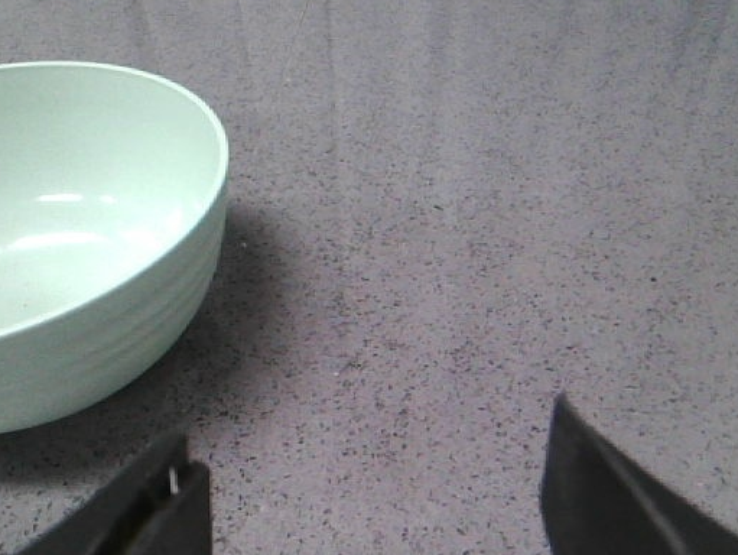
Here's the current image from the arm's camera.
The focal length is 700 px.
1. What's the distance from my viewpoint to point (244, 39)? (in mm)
It's roughly 601 mm from the lens.
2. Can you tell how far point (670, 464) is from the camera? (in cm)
Its depth is about 29.0 cm.
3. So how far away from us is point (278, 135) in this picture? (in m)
That's 0.486 m.
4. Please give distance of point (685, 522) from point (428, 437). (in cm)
~22.4 cm
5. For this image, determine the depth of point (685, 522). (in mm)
Its depth is about 82 mm.
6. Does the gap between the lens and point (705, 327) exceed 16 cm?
Yes.
